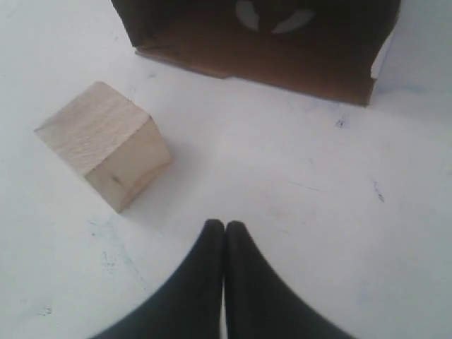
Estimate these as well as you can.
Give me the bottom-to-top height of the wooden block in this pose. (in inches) 2.4 inches
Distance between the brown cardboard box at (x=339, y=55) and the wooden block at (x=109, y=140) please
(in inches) 9.1 inches
